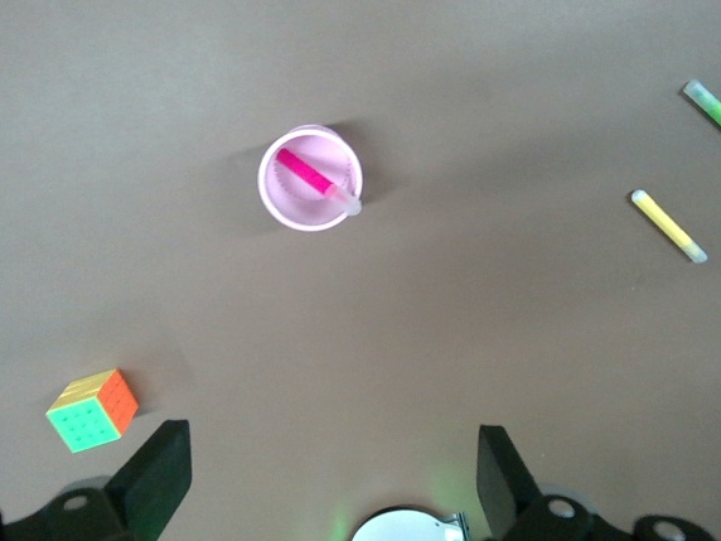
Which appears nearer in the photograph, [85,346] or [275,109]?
[275,109]

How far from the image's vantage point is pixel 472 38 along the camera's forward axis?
48.5 centimetres

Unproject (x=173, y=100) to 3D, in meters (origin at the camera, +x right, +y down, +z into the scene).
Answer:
(-0.187, -0.170, 0.486)

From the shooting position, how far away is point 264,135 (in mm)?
505

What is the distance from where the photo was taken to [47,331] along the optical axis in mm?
566

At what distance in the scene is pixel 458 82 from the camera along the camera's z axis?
1.639 feet

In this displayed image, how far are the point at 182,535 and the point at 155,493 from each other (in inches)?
26.66

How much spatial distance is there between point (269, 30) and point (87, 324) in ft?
1.263

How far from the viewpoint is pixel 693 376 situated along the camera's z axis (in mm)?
658

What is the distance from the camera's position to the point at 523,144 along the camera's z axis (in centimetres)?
52.8

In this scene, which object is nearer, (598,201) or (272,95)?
(272,95)

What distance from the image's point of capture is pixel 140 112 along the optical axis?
488mm

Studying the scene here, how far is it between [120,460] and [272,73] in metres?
0.522

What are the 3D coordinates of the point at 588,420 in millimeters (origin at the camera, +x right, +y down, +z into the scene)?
(315, 208, 672)

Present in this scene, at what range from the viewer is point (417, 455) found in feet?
2.205

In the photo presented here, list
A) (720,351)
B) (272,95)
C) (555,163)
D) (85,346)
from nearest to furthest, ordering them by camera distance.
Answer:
1. (272,95)
2. (555,163)
3. (85,346)
4. (720,351)

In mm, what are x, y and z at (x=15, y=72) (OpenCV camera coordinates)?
(-332, -191, 467)

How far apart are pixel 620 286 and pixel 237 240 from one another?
1.529 feet

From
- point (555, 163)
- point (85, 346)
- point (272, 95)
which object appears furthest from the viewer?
point (85, 346)

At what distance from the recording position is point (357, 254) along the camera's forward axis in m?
0.560

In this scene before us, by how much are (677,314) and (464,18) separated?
45.6 centimetres

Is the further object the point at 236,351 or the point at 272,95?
the point at 236,351

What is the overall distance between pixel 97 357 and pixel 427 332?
1.305ft
